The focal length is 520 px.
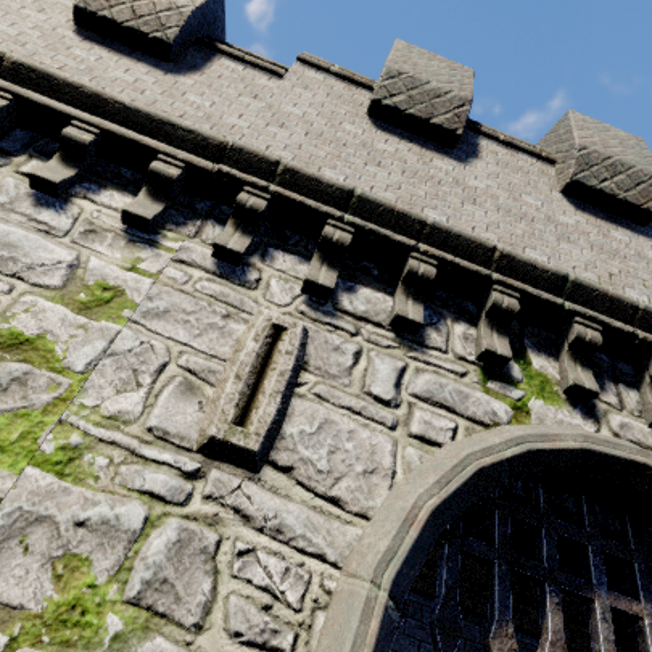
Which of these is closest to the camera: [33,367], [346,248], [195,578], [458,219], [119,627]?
[119,627]

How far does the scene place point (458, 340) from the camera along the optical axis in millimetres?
5643

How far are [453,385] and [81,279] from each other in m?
3.73

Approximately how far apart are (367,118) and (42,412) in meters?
5.50

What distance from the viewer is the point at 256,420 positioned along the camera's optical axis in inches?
167

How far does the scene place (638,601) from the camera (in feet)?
16.8

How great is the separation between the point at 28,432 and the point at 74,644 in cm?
146

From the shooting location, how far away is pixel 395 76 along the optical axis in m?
7.10

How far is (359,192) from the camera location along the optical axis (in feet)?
19.1

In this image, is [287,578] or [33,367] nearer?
[287,578]

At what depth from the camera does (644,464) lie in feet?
16.5

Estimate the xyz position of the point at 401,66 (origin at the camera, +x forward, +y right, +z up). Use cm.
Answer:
(722, 110, 377)

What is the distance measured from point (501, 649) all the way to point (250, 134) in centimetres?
571

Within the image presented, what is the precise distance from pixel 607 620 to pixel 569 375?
7.34ft

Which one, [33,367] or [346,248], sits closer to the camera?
[33,367]

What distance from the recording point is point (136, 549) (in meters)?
3.57

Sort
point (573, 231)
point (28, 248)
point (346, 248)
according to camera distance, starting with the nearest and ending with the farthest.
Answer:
point (28, 248), point (346, 248), point (573, 231)

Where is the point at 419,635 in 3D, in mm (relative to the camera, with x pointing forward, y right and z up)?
(6215, 1074, -3523)

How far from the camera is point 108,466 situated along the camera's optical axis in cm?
383

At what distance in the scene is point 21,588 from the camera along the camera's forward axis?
3263 millimetres

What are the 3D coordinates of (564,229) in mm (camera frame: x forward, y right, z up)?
(6738, 3138, 1295)

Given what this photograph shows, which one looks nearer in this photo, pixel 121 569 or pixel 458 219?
pixel 121 569

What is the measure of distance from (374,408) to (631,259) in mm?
4377
